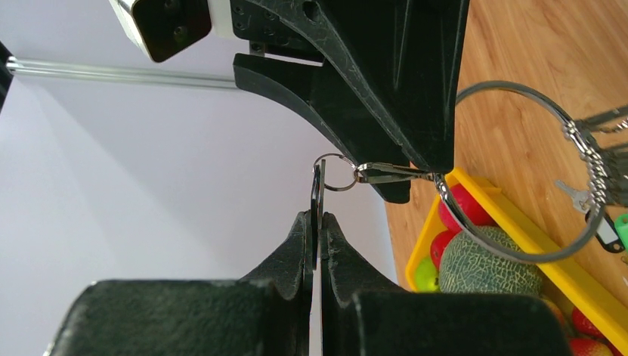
Looking at the keys @ (579, 198) and the thin flat tag @ (318, 187), the camera sits closer to the thin flat tag.
The camera is separated from the surface at (289, 162) by 88.3 cm.
The distance between the camera and the surface at (497, 233) comes out to 38.1 cm.
In camera coordinates, the surface at (123, 189) has a depth of 76.9 cm.
